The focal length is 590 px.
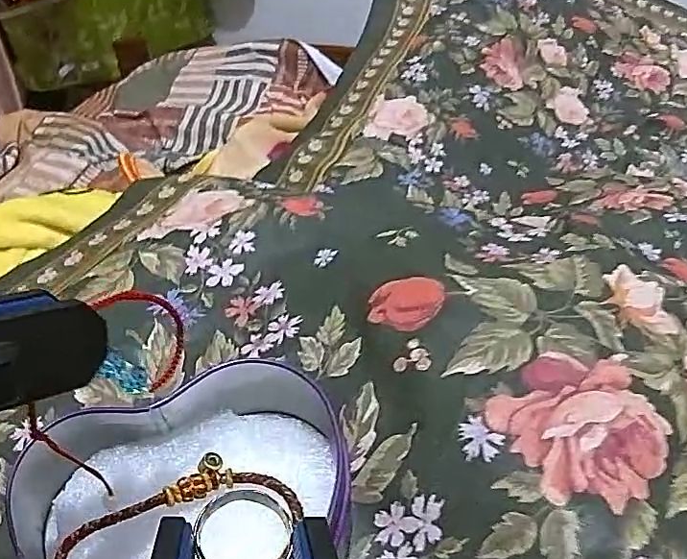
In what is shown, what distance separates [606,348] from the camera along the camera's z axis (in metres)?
0.193

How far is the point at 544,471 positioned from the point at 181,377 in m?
0.133

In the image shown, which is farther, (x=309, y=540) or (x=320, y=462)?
(x=320, y=462)

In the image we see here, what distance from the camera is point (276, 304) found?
23.6cm

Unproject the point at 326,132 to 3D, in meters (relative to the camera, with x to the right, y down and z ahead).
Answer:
(-0.011, -0.122, 0.480)

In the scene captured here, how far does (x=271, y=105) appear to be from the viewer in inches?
35.18

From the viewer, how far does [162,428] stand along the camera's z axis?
0.172m

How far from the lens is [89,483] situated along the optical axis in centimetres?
15.8

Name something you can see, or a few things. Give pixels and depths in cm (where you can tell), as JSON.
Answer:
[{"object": "red cord bracelet", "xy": [157, 334]}, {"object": "floral bedspread", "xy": [589, 296], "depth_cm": 21.1}, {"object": "cluttered green chest", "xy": [100, 17], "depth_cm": 125.9}, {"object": "silver ring", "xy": [244, 546]}, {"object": "purple heart-shaped tin", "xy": [275, 443], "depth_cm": 16.6}]

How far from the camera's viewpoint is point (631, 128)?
0.473 meters

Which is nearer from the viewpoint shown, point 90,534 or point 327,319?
point 90,534

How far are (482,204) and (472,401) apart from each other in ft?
0.871

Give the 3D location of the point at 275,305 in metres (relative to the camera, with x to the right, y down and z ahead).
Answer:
(-0.027, 0.010, 0.235)

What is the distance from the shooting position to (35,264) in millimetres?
289

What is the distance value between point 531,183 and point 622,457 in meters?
0.323

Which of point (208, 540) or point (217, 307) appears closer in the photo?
point (208, 540)

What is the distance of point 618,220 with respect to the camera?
1.013 ft

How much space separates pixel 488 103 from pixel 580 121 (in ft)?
0.297
